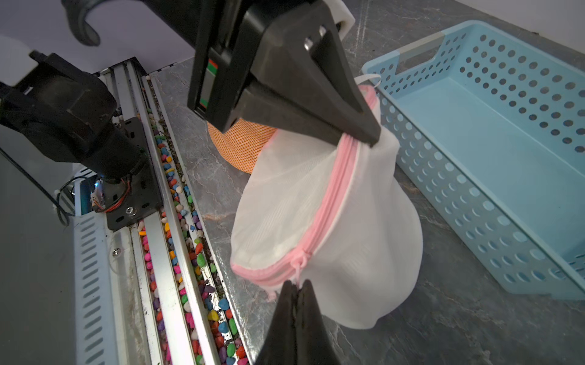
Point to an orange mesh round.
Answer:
(244,142)

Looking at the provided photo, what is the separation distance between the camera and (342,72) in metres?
0.105

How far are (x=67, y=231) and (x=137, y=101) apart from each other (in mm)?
247

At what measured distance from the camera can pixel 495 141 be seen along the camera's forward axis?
296 millimetres

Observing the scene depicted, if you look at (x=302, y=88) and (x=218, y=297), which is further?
(x=218, y=297)

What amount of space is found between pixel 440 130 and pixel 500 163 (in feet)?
0.270

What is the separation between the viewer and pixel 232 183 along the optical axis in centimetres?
30.7

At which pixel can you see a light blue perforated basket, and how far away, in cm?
[475,47], 31.4 cm

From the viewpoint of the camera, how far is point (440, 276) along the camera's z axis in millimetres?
226

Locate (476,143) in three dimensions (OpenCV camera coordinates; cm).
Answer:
(26.5, -4.6, 29.8)

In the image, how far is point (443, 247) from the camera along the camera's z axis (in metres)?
0.239

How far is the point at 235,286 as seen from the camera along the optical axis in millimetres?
241

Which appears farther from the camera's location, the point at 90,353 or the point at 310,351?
the point at 90,353

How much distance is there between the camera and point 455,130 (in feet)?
1.023

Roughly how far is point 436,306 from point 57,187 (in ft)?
1.785

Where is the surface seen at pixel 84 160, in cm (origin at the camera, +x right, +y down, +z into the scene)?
(-26.9, -2.0, 26.2)

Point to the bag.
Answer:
[364, 220]

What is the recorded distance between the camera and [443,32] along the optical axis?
29.6 cm

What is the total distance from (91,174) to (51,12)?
11.92 inches

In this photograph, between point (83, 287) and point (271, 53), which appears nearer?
point (271, 53)
